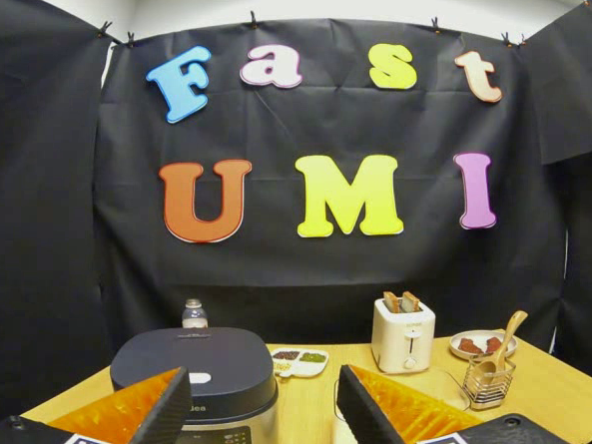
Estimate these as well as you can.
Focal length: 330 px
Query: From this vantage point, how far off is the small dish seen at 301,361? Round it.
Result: ~0.69 m
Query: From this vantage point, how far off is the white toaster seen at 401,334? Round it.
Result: ~0.59 m
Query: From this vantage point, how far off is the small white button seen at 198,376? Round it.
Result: ~0.31 m
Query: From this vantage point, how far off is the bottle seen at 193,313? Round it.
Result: ~0.67 m
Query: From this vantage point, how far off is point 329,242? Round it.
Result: ~0.95 m
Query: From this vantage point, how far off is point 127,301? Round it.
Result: ~0.95 m
